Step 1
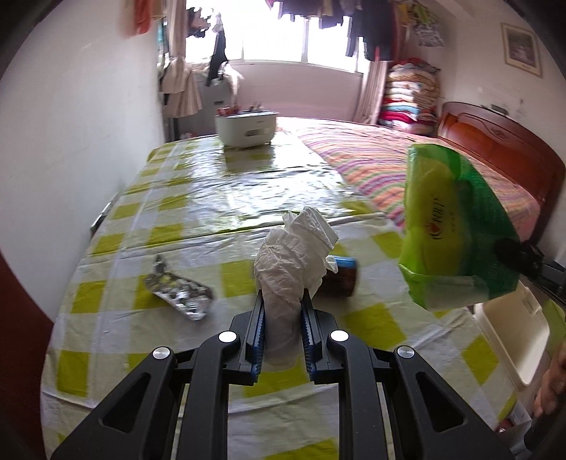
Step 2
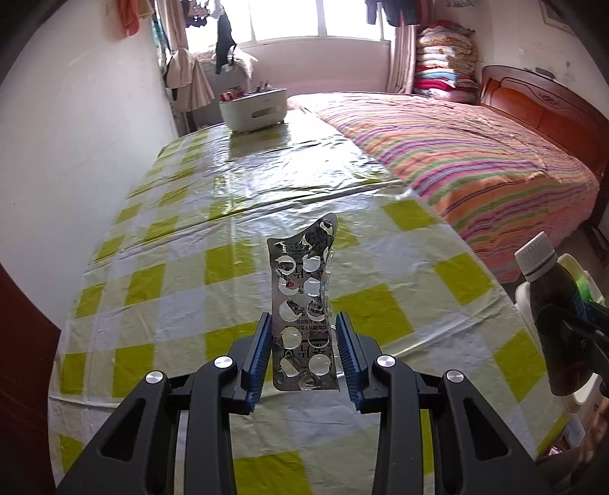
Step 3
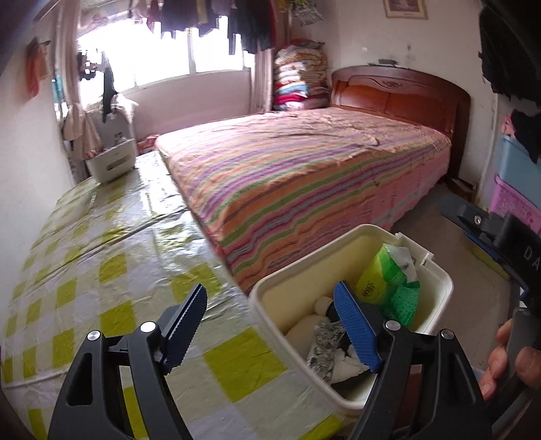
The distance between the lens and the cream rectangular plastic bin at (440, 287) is 0.193 m.
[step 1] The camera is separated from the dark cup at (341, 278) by 0.210 m.
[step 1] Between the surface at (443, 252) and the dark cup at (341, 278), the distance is 0.107 m.
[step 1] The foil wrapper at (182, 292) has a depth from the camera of 0.219 m.
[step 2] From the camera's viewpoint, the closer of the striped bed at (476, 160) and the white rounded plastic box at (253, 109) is the striped bed.
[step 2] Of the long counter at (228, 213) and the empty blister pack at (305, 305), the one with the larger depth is the long counter.
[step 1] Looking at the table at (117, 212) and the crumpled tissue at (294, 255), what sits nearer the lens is the crumpled tissue.
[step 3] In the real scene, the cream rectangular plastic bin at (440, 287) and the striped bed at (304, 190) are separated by 0.327 m, point to point.
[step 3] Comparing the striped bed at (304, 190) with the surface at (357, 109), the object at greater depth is the surface at (357, 109).
